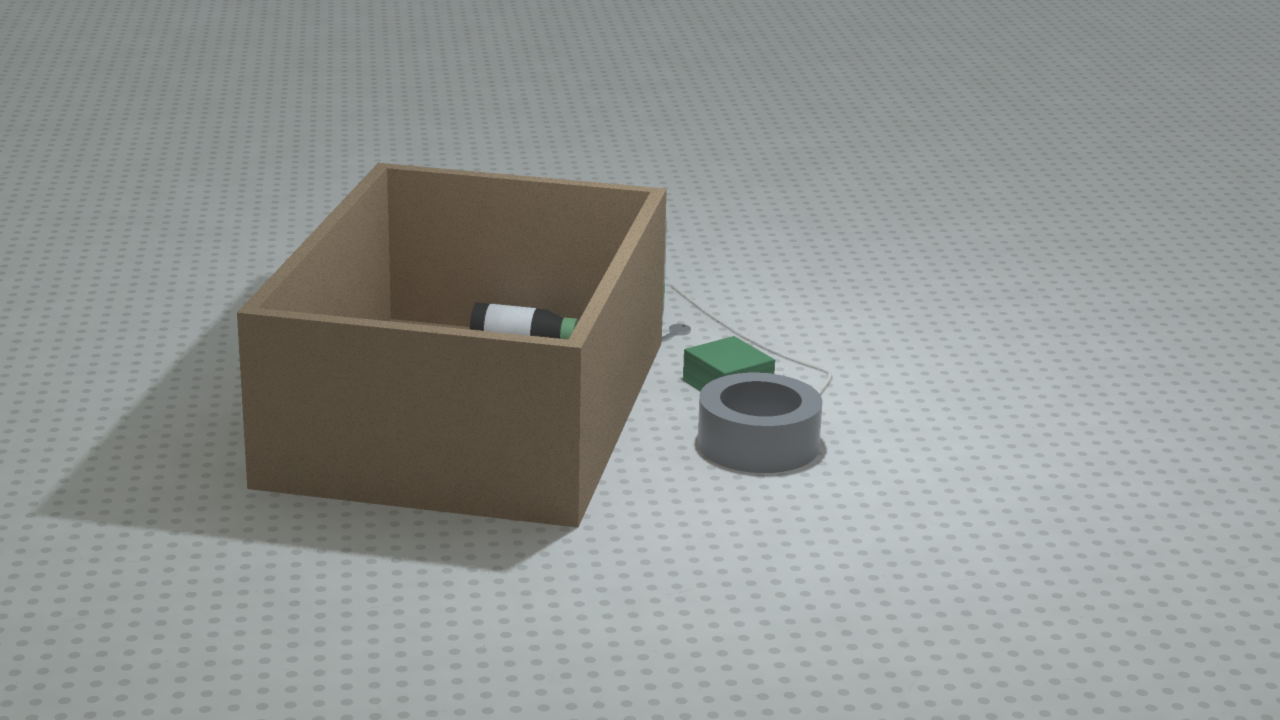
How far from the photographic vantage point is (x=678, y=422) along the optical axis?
199.8 centimetres

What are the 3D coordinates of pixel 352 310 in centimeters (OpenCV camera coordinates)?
(-28.3, -4.9, 206.1)

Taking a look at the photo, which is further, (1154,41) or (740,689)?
(1154,41)

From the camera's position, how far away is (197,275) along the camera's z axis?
2300 mm

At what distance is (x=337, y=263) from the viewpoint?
1.999 m

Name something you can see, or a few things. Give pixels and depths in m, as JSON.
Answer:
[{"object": "bottle", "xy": [521, 321], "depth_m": 2.111}]

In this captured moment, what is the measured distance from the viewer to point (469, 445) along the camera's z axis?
1794mm

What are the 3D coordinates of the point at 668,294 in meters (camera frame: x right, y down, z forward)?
(0.031, -0.071, 2.285)

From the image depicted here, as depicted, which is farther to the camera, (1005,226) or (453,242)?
(1005,226)

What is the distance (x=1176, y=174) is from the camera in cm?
269.1

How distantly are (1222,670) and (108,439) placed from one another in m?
1.006

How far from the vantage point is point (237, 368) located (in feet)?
6.836

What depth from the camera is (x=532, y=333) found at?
2.108 m

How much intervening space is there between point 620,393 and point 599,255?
8.77 inches

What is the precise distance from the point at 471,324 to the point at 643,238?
23.2 centimetres

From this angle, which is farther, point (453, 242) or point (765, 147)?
point (765, 147)

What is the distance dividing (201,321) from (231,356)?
3.83 inches

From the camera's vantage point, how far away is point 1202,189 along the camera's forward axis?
264.1 cm
